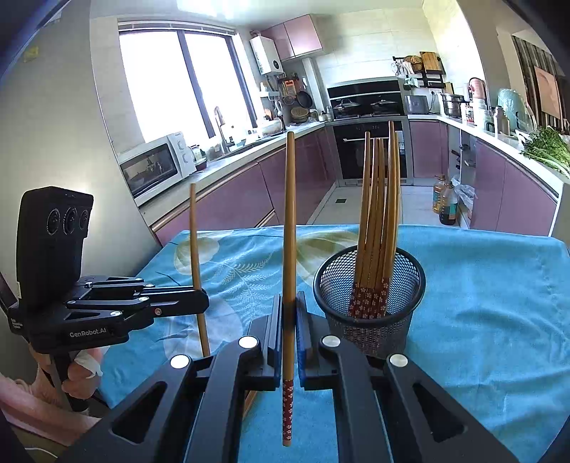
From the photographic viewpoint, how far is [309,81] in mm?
2190

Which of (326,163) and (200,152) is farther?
(326,163)

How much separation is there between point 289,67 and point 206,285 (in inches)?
117.68

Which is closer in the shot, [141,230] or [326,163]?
[141,230]

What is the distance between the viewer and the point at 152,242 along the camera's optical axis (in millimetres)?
565

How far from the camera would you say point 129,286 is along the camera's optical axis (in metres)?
0.147

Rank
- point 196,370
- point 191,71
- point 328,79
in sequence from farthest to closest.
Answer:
point 328,79 → point 191,71 → point 196,370

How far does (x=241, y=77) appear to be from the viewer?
5.993ft

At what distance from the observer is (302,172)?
1.705 m

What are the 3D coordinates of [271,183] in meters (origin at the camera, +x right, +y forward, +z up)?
(-0.091, 1.288, 0.384)

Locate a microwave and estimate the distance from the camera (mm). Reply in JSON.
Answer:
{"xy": [153, 171], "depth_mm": 806}

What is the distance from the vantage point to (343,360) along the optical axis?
6.6cm

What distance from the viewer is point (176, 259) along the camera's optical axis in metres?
0.469

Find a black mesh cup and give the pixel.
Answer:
(373, 336)

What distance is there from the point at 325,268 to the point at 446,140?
7.216 feet

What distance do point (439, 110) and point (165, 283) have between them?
107.15 inches

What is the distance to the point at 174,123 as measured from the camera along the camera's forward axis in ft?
4.270

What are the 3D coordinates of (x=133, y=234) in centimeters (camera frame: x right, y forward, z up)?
(-42.8, 50.4, 3.4)

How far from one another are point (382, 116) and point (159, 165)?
2028 mm
